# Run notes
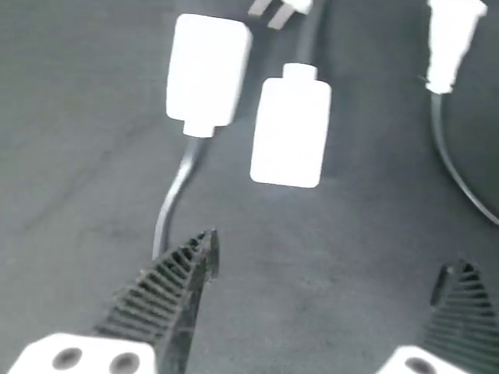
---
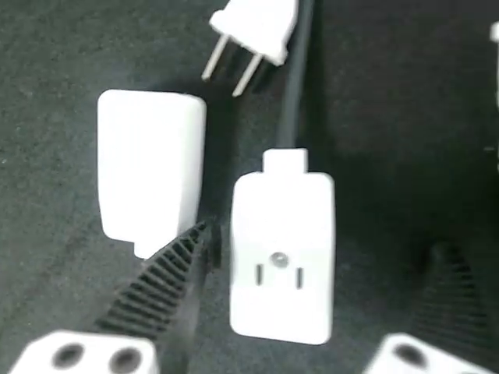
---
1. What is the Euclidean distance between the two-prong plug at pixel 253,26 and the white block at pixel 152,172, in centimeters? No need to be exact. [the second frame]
It comes to 6cm.
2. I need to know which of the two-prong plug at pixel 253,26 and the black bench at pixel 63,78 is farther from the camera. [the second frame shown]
The black bench is more distant.
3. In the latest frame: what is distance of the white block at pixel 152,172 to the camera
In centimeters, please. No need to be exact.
13cm from the camera.
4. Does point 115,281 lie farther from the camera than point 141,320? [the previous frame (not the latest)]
yes
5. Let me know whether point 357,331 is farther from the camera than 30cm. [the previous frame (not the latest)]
no
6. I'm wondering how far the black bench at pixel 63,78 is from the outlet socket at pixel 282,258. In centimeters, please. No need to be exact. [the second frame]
Straight line: 12cm.
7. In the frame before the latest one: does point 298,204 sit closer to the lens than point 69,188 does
yes
